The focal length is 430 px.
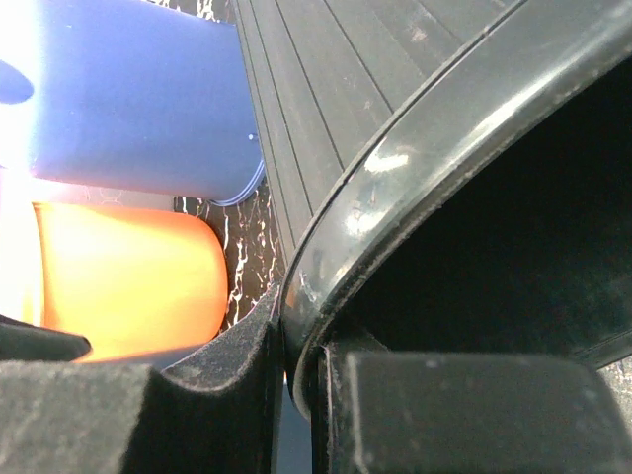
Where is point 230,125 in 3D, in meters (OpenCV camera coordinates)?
(-0.096, -0.125, 0.486)

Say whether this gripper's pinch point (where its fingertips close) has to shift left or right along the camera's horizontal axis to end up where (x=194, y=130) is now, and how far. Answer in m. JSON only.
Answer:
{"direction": "left", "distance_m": 0.126}

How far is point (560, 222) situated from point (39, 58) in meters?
0.417

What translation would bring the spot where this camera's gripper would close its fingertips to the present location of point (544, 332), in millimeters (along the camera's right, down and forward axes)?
(100, 21, 25)

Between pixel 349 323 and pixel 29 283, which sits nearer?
pixel 349 323

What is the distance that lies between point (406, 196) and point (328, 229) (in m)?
0.022

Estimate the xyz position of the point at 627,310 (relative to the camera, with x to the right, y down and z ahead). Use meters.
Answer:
(0.124, 0.029, 0.166)

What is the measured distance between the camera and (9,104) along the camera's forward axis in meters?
0.374

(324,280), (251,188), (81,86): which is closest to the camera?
(324,280)

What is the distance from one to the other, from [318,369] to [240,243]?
504mm

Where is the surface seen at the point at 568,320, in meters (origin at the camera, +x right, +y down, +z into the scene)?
(0.104, 0.034, 0.173)

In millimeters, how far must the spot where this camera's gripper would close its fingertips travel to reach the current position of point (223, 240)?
488

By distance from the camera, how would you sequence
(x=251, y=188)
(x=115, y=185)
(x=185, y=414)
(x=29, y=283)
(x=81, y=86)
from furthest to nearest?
1. (x=251, y=188)
2. (x=115, y=185)
3. (x=29, y=283)
4. (x=81, y=86)
5. (x=185, y=414)

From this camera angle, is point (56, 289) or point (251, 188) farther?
point (251, 188)

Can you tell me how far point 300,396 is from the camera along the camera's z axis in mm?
103

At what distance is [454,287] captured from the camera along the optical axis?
17.6 centimetres

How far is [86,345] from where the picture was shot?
0.338 m

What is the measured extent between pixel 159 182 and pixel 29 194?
0.236 m

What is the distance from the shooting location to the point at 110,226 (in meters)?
0.515

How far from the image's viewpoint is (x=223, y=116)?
478 mm

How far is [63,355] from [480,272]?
1.041ft

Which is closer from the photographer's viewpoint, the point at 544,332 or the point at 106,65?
the point at 544,332

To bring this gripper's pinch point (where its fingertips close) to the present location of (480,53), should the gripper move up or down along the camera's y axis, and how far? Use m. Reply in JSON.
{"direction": "up", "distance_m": 0.045}

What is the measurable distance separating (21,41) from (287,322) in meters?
0.401

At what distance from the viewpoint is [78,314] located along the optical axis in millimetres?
470

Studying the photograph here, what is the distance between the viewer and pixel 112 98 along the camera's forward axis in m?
0.408

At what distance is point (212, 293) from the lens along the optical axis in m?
0.587
